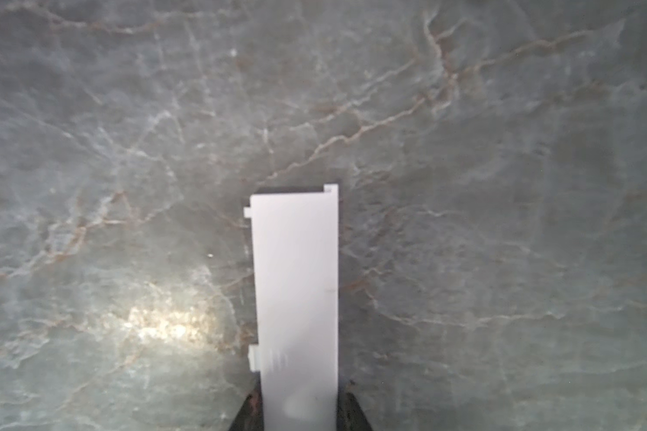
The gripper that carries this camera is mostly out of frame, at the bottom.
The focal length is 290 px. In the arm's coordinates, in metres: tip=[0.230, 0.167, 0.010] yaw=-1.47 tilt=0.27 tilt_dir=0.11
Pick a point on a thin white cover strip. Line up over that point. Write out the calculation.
Thin white cover strip: at (296, 288)
Spot straight below the gripper: (298, 413)
Gap right in the image ≈ -0.001 m
Gap up in the image ≈ 0.041 m
Image right, in the arm's axes = (cos(yaw), sin(yaw)) = (cos(-1.47), sin(-1.47)) = (0.101, -0.995)
Image up, in the arm's axes = (-sin(yaw), cos(yaw)) = (0.995, 0.101)
Move = gap right × image right + gap up × image up = -0.001 × (0.101, -0.995) + 0.041 × (0.995, 0.101) = (0.041, 0.005) m
Target = tip + move = (0.230, 0.167) + (0.041, 0.005) = (0.271, 0.172) m
Distance to move = √(0.041² + 0.005²) = 0.041 m
Lined up to begin with (within 0.02 m)? 0.041 ≥ 0.02, so no
